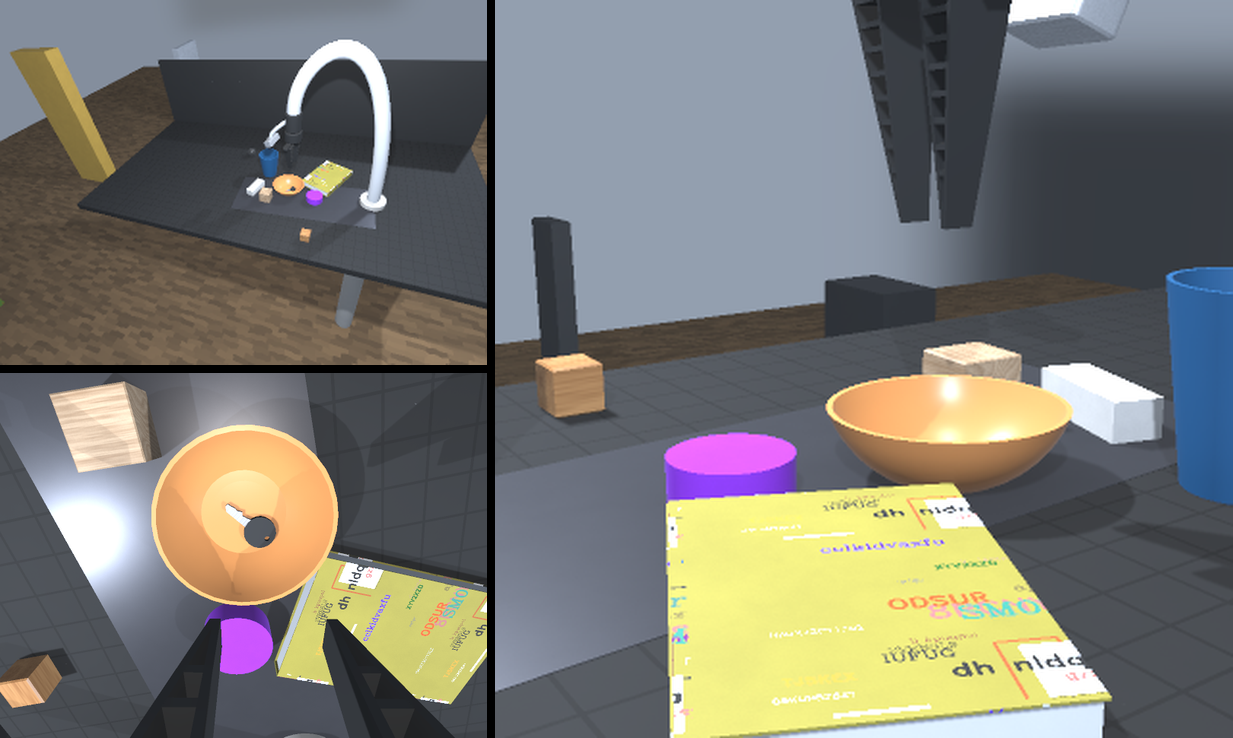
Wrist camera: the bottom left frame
(1) If the end effector should aim straight at the block near (107, 425), what in-plane move is needed? No need to be exact. Tell me briefly.
Solution: 0.09 meters to the left and 0.07 meters up, then it's aligned.
(2) Is the key near (254, 528) less than 0.05 meters from the gripper's fingertips? True or false?
Solution: False.
(3) What translation, sideways and vertical only, points the jaws at the cylinder near (242, 637)? No need to be exact. Tell me briefly.
Solution: I'd say 0.01 meters to the left and 0.09 meters down.
(4) How far left/right must the TCP travel to sit in line with the book near (391, 624)? No need to be exact. Tell me briefly.
Solution: 0.12 meters to the right, more or less.
(5) What distance separates the cylinder near (242, 637) from the camera? No need to be exact. Tell me briefly.
Solution: Roughly 0.24 meters from the viewpoint.
